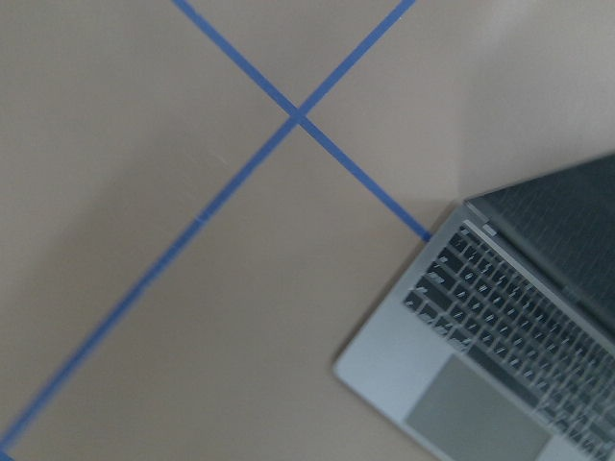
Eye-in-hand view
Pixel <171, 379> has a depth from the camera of 39.9cm.
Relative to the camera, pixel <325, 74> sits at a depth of 42.9cm.
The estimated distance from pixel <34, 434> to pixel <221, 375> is 16.4cm.
